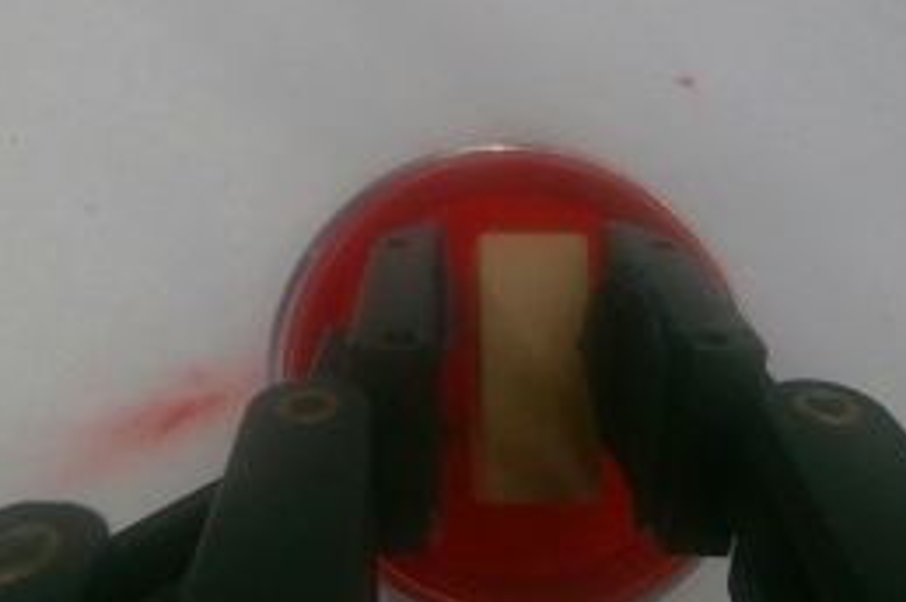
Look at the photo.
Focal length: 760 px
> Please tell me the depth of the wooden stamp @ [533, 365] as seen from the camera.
9 centimeters
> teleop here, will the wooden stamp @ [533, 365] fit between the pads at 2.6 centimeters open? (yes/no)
yes
